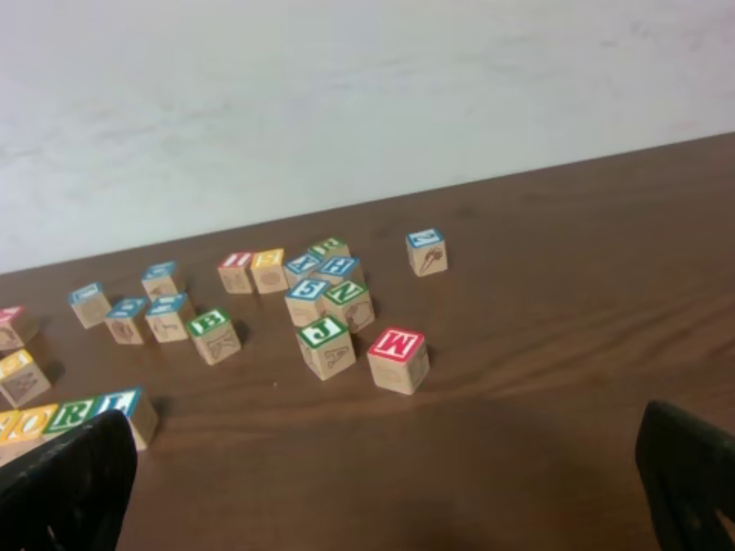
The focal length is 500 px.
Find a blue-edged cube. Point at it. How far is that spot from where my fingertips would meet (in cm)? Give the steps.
Where the fingertips would meet: pixel (375, 455), depth ≈ 9.5 cm
Blue-edged cube: pixel (172, 311), depth ≈ 42.5 cm
Ahead = object depth - fingertip depth = 42.5 - 9.5 = 33.0 cm
Right of the fingertips ≈ -17.4 cm
Down from the fingertips ≈ -0.2 cm
Total distance = sqrt(ahead^2 + right^2 + down^2) = sqrt(33.0^2 + (-17.4)^2 + (-0.2)^2) = 37.3 cm
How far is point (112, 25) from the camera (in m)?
0.514
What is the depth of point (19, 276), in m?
0.634
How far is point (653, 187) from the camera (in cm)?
52.7
